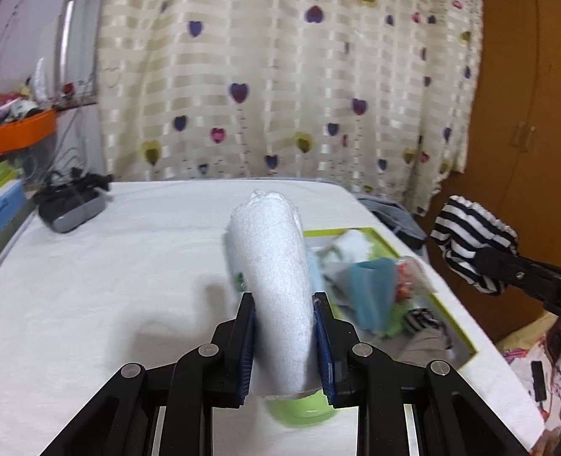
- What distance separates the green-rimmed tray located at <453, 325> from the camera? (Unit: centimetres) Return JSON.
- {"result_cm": 26.2}
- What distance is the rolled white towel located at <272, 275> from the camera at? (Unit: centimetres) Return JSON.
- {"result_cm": 10.4}
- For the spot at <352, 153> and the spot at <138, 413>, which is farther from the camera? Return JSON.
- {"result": "spot at <352, 153>"}
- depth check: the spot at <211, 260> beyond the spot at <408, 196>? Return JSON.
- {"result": false}
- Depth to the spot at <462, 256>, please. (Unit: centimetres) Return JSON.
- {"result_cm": 14.2}
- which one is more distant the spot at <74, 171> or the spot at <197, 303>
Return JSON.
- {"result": "spot at <74, 171>"}
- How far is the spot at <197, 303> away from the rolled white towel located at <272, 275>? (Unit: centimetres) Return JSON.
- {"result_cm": 22.3}
